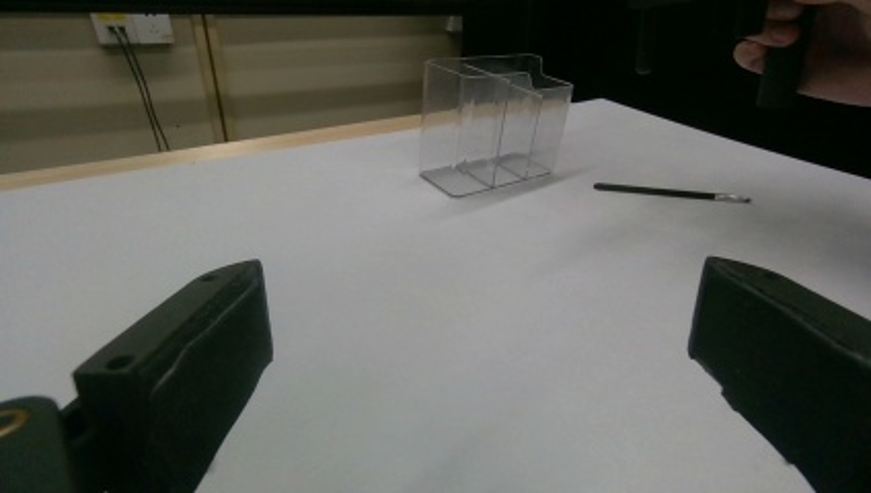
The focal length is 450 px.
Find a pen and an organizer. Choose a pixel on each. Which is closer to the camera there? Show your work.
Pen: at (609, 187), depth ≈ 41.3 cm
Organizer: at (494, 103), depth ≈ 34.7 cm
Comparison: 34.7 < 41.3
Answer: organizer
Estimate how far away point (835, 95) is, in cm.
31.6
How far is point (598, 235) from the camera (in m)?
0.342
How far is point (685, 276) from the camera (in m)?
0.305
